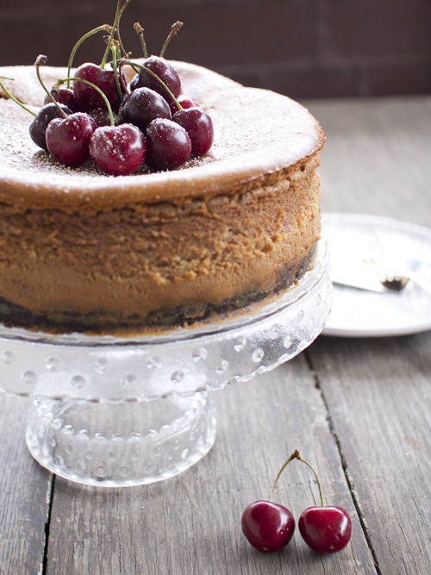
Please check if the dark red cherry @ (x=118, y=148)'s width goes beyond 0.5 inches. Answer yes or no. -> Yes.
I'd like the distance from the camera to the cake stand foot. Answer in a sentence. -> The distance between the lens and the cake stand foot is 20.7 inches.
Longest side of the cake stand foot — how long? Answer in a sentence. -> The real-world length of the cake stand foot comes to approximately 4.1 inches.
